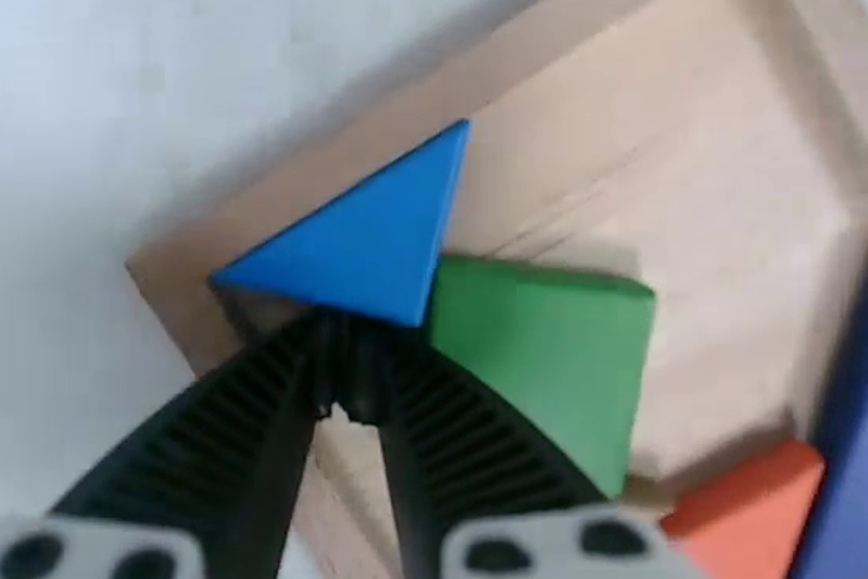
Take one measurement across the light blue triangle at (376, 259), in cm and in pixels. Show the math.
Actual span: about 2.5 cm
Edge pixels: (338, 197), (418, 326)
Span in the image = sqrt((418 - 338)^2 + (326 - 197)^2) = 152 px
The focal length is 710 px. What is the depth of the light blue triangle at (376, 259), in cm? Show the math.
Depth = focal length * actual span / span in the image = 710 * 2.5 / 152 = 11.7 cm
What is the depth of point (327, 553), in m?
0.129
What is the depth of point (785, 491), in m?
0.127
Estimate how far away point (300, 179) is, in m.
0.113
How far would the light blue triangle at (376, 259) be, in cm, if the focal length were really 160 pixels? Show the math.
Depth = focal length * actual span / span in the image = 160 * 2.5 / 152 = 2.6 cm
